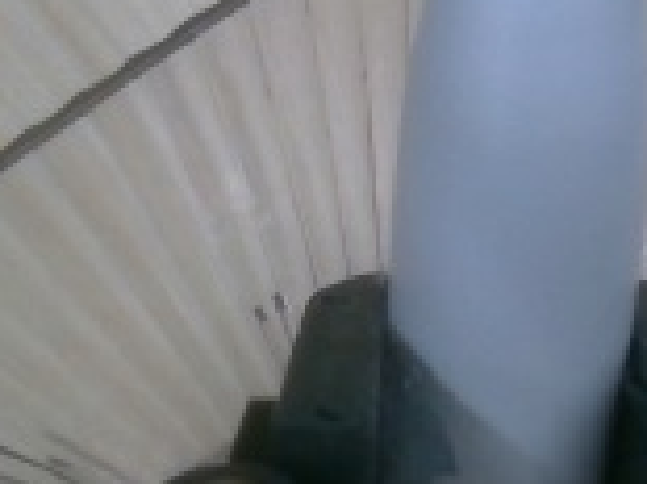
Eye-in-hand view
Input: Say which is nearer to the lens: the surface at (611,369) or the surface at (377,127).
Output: surface at (611,369)
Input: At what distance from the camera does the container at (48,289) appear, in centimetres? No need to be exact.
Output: 20
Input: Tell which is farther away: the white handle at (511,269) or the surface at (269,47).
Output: surface at (269,47)
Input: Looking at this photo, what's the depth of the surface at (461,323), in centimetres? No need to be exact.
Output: 8
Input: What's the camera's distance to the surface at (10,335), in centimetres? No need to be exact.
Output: 19
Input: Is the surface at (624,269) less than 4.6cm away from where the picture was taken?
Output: No.
